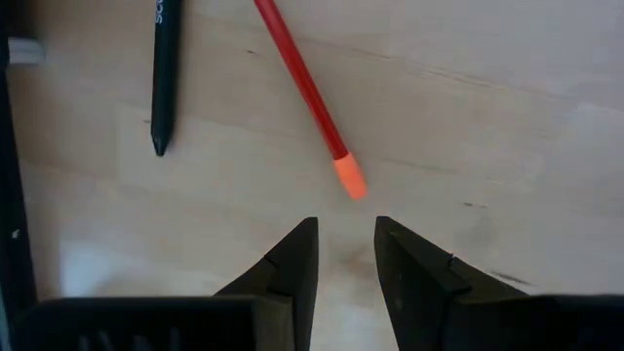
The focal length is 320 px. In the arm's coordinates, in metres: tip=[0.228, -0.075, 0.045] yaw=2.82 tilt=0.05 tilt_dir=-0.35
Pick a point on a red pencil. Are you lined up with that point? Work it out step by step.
Red pencil: at (347, 169)
Where the gripper would land: (340, 179)
Error right in the image ≈ 0.003 m
Error up in the image ≈ 0.005 m
Image right, in the arm's axes = (cos(yaw), sin(yaw)) = (cos(2.82), sin(2.82)) = (-0.949, 0.316)
Image up, in the arm's axes = (-sin(yaw), cos(yaw)) = (-0.316, -0.949)
Move = error right × image right + error up × image up = 0.003 × (-0.949, 0.316) + 0.005 × (-0.316, -0.949) = (-0.004, -0.004) m
Target = tip + move = (0.228, -0.075) + (-0.004, -0.004) = (0.224, -0.079) m
Length of the move = √((-0.004)² + (-0.004)²) = 0.006 m
Lined up (within 0.02 m)? 0.006 < 0.02, so yes
